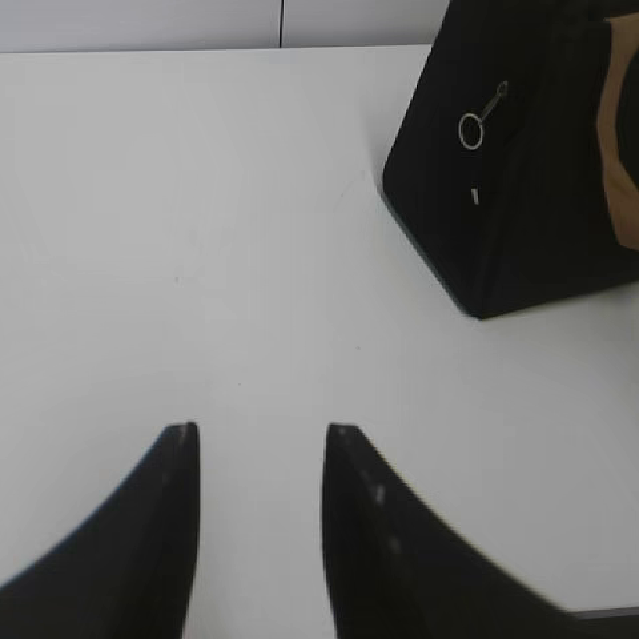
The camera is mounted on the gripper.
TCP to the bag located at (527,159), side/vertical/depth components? 15.3 cm right, 1.3 cm up and 27.3 cm forward, gripper frame.
